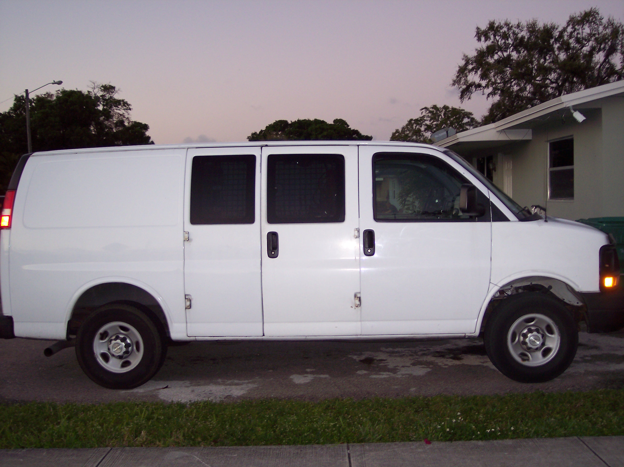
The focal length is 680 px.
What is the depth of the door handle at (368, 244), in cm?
557.6
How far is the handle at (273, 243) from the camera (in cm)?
561.2
